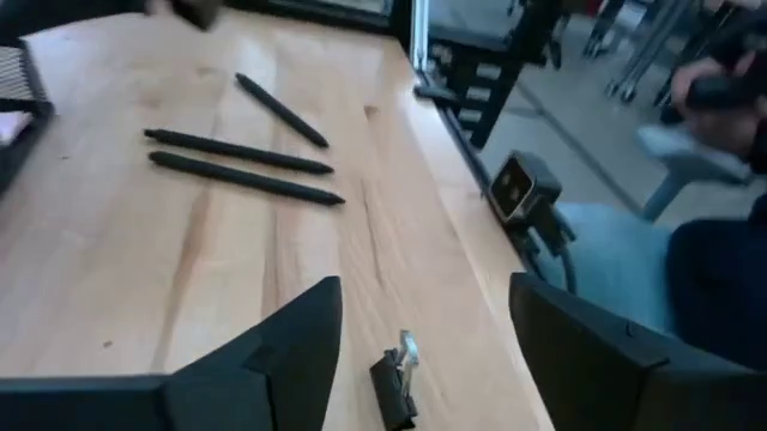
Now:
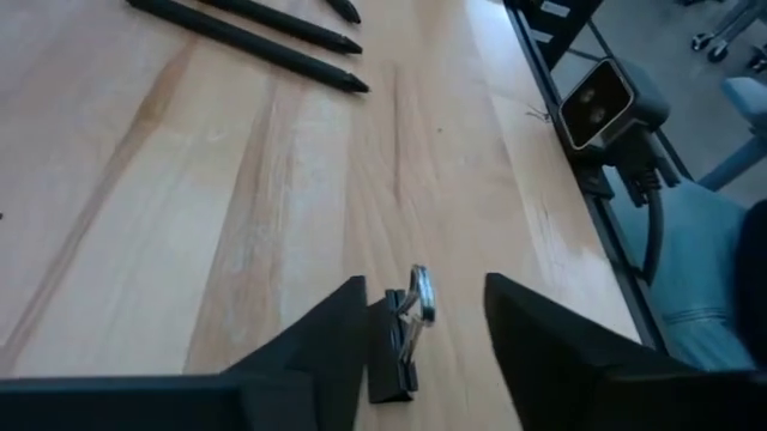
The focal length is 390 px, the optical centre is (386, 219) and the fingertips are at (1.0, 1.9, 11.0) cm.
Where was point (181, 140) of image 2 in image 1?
[216, 266]
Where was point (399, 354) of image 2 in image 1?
[401, 392]
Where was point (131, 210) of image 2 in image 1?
[194, 325]
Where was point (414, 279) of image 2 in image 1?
[402, 339]
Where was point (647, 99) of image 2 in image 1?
[544, 182]
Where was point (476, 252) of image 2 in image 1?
[444, 311]
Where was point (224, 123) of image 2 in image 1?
[245, 247]
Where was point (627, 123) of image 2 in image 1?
[535, 198]
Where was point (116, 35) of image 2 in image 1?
[150, 190]
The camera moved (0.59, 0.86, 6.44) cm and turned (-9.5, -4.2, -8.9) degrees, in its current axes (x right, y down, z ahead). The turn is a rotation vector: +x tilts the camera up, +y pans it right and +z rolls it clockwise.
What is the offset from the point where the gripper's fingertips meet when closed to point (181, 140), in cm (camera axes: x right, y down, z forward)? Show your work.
In image 1: (216, 266)
Lens distortion: small
With the camera's turn undone = (216, 266) rotated by (9.5, 4.2, 8.9) degrees = (249, 177)
Shift in x = 249 - 181 = 68 px
Pixels from centre = 249 - 386 = -137 px
Depth = (focal length × move right - pixels from centre × move ahead) / shift = (390 × 0.59 - (-137) × 6.44) / 68 = (230.1 - (-882.28)) / 68 = 1112.38 / 68 = 16.4 cm
Right of the camera = (x - centre x) × depth / focal length = (181 - 386) × 16.4 / 390 = -8.6 cm
Down from the camera = (y - centre y) × depth / focal length = (140 - 219) × 16.4 / 390 = -3.3 cm
Offset = (right, down, depth) - fingertips = (-8.6, -3.3, 16.4) - (1.0, 1.9, 11.0) = (-9.6, -5.2, 5.4) cm
Between the fingers? no
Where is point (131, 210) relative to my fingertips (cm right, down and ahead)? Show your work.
In image 1: (194, 325)
Lens distortion: small
With the camera's turn undone = (194, 325) rotated by (9.5, 4.2, 8.9) degrees = (224, 229)
Shift in x = 224 - 131 = 93 px
Pixels from centre = 224 - 386 = -162 px
Depth = (focal length × move right - pixels from centre × move ahead) / shift = (390 × 0.59 - (-162) × 6.44) / 93 = (230.1 - (-1043.28)) / 93 = 1273.38 / 93 = 13.7 cm
Right of the camera = (x - centre x) × depth / focal length = (131 - 386) × 13.7 / 390 = -9.0 cm
Down from the camera = (y - centre y) × depth / focal length = (210 - 219) × 13.7 / 390 = -0.3 cm
Offset = (right, down, depth) - fingertips = (-9.0, -0.3, 13.7) - (1.0, 1.9, 11.0) = (-10.0, -2.2, 2.7) cm
Between the fingers? no
